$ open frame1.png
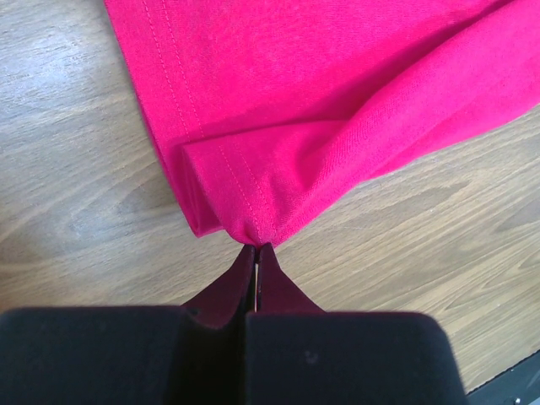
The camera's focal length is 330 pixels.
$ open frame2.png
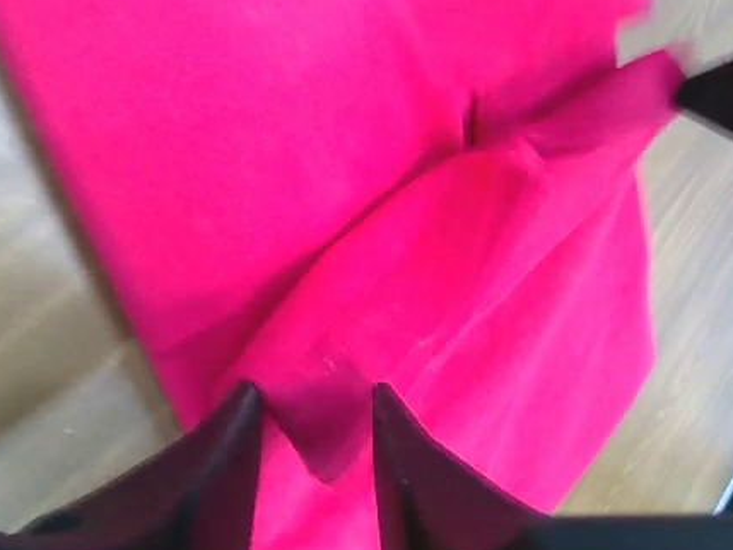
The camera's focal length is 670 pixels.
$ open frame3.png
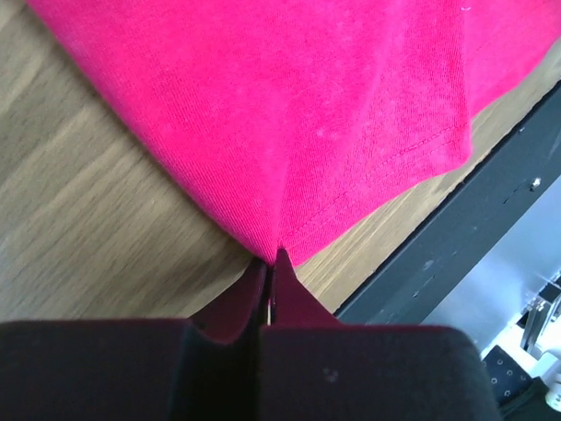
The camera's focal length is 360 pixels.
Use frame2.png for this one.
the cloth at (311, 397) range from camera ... 160 millimeters.
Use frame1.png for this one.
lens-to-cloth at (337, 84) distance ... 172 millimeters.
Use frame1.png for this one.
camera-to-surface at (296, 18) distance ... 151 millimeters.
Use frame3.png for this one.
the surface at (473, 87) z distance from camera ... 171 millimeters.
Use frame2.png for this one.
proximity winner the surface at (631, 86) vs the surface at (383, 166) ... The surface at (383, 166).
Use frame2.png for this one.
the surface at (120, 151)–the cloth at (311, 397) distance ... 71 millimeters.
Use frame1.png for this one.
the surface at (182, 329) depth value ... 37 millimeters.
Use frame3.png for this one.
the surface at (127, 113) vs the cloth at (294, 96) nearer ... The surface at (127, 113).
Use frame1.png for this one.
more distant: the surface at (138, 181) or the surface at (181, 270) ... The surface at (181, 270).
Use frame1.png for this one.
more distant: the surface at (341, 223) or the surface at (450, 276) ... The surface at (450, 276).
